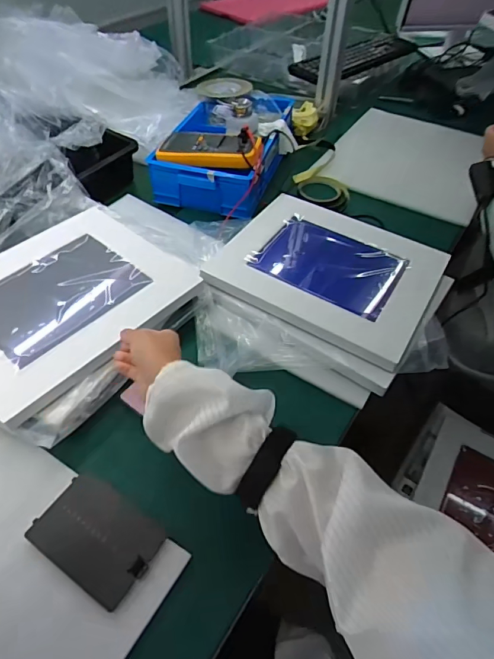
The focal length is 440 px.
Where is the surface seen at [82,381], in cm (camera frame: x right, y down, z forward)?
(-19.1, 6.0, 50.8)

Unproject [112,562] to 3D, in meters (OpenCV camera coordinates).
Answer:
(-0.130, 0.226, 0.424)

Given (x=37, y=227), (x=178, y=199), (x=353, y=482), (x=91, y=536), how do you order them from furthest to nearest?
1. (x=178, y=199)
2. (x=37, y=227)
3. (x=91, y=536)
4. (x=353, y=482)

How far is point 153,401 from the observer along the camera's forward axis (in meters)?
0.390

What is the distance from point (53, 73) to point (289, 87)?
604 mm

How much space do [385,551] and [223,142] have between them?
681 millimetres

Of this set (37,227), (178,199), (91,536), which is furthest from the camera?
(178,199)

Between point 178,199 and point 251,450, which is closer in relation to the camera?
point 251,450

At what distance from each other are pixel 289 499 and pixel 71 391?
0.951 ft

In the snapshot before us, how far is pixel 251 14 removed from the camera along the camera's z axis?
1673 millimetres

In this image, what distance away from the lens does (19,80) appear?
34.90 inches

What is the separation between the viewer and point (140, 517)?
46.5 cm

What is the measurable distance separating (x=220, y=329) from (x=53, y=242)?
0.283m

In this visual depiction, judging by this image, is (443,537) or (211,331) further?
(211,331)

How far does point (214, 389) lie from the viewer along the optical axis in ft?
1.224

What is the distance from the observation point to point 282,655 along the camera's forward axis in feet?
1.932

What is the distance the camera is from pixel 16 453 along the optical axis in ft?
1.645

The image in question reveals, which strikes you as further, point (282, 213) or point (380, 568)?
point (282, 213)

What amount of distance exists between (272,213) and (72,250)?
31.9cm

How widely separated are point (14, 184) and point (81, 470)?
47.9 centimetres

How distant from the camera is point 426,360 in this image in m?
0.592

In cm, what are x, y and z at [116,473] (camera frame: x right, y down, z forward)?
(-14.8, 16.4, 49.8)

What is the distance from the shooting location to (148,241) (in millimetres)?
686
